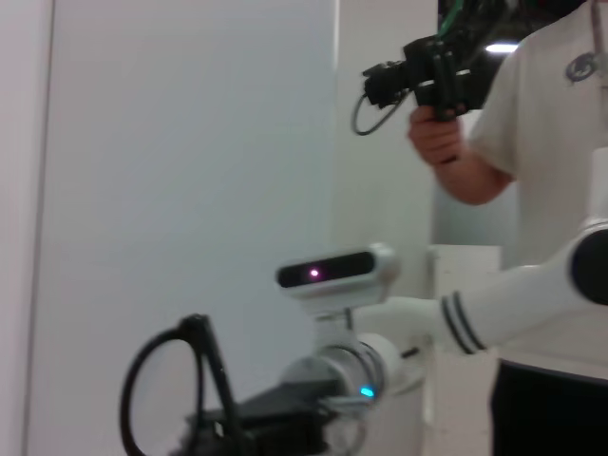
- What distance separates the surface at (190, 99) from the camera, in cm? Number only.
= 78.7
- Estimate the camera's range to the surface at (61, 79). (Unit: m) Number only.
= 0.798
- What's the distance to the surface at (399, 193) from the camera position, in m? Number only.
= 1.894
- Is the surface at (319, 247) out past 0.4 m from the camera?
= yes
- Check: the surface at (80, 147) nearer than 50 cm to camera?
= no
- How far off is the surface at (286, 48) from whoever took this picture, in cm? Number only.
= 78.1
